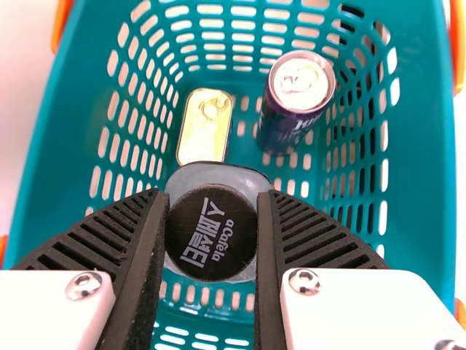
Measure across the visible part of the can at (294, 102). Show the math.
Real size: about 5.1 cm
Opposite edges: (262, 96), (323, 109)
Apparent size = sqrt((323 - 262)^2 + (109 - 96)^2) = 62 px
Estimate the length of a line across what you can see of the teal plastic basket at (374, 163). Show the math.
Real size: about 25.1 cm
Opposite edges: (38, 116), (454, 155)
Apparent size = sqrt((454 - 38)^2 + (155 - 116)^2) = 418 px
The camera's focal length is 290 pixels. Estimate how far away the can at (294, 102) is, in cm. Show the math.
Depth = focal length * real size / apparent size = 290 * 5.1 / 62 = 23.9 cm
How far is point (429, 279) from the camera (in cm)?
16.4
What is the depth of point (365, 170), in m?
0.255
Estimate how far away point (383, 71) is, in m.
0.242
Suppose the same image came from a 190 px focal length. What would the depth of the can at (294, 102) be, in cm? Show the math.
Depth = focal length * real size / apparent size = 190 * 5.1 / 62 = 15.6 cm
